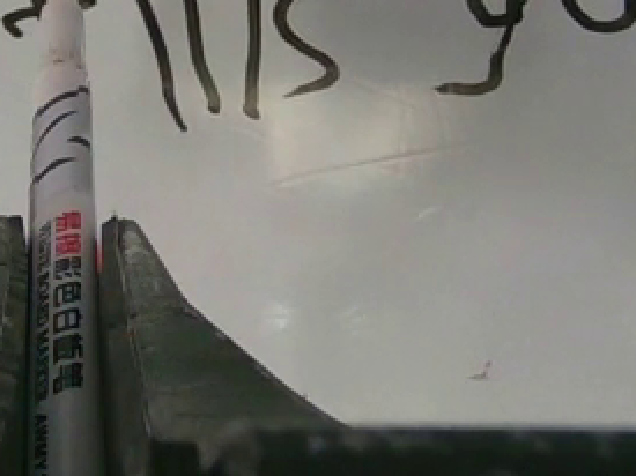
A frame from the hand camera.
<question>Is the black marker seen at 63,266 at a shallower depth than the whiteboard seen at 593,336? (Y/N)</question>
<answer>Y</answer>
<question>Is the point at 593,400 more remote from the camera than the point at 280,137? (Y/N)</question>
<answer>Y</answer>
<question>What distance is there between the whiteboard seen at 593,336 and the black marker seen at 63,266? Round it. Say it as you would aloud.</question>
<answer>eight inches</answer>
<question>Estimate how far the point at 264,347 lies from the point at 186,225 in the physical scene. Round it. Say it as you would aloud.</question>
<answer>two inches</answer>
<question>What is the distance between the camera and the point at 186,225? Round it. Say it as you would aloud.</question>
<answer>eleven inches</answer>
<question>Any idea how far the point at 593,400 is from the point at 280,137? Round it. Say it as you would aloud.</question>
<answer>five inches</answer>
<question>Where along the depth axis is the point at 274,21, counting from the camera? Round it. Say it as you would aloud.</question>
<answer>ten inches</answer>
